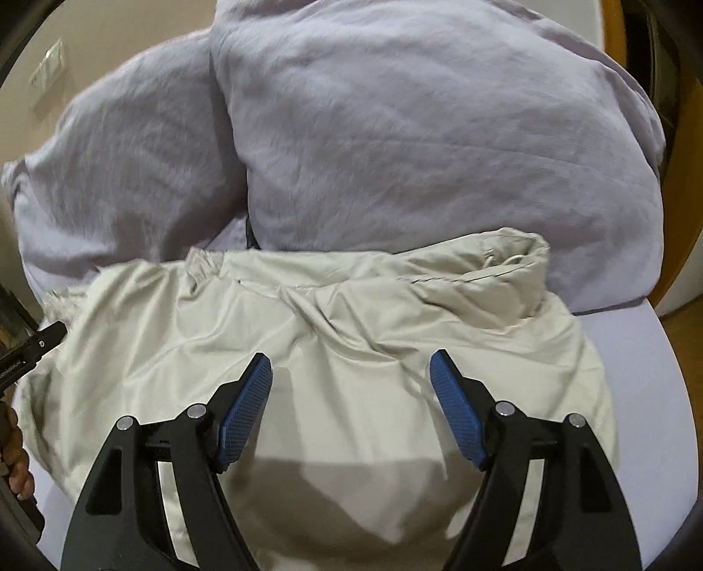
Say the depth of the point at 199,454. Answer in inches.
2.2 inches

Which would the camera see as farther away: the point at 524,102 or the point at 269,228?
the point at 269,228

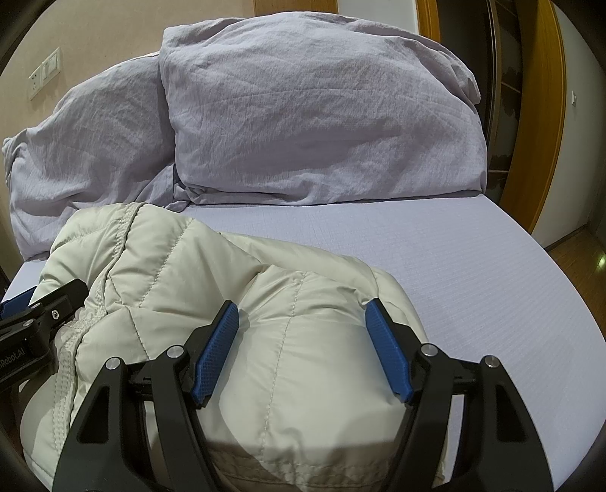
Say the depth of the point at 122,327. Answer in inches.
3.2 inches

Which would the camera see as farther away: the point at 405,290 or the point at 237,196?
the point at 237,196

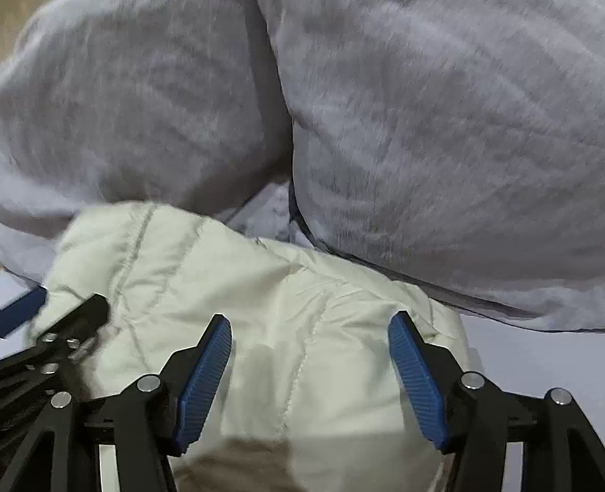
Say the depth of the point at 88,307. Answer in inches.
5.4 inches

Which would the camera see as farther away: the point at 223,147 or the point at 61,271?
the point at 223,147

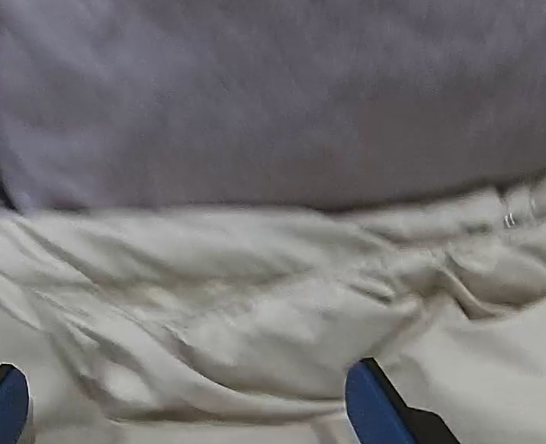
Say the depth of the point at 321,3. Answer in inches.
7.5 inches

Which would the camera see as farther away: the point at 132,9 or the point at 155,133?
the point at 155,133

